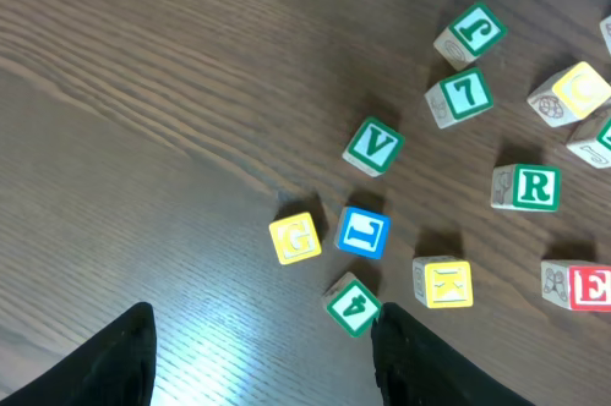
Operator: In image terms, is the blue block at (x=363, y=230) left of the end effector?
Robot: No
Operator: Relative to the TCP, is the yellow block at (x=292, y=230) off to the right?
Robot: Yes
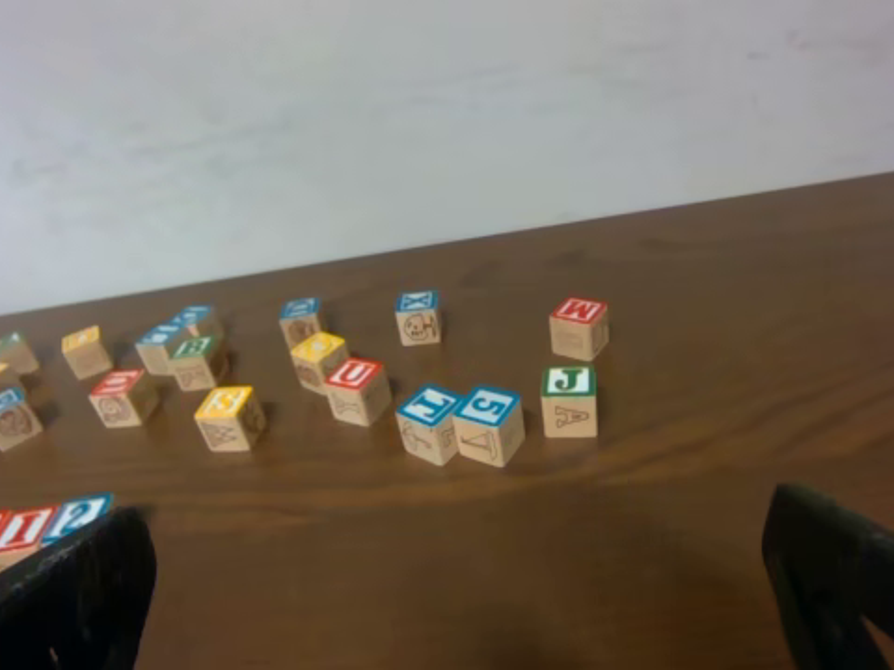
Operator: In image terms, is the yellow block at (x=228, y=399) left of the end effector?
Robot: Yes
